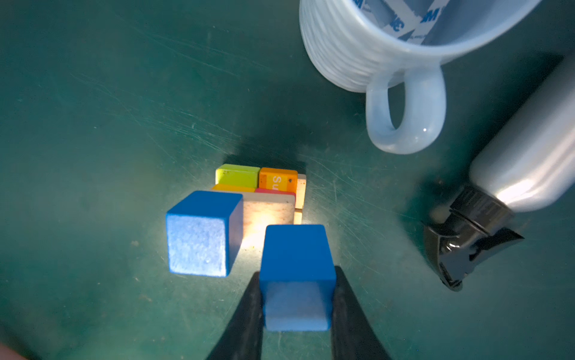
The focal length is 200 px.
From the camera's viewpoint, the farther of the spot at (153, 68) and the spot at (241, 266) is the spot at (241, 266).
From the viewpoint of this photo, the spot at (297, 127) is 168 mm away.
Between the spot at (334, 217) and the spot at (217, 50), the greater distance from the camera belongs to the spot at (334, 217).
The camera depth at the spot at (491, 159) is 144 mm.
In the real scene, the spot at (153, 68) and the spot at (217, 50) are separated by 55 mm, point to point.
The spot at (109, 54) has a depth from the camera of 160 mm.
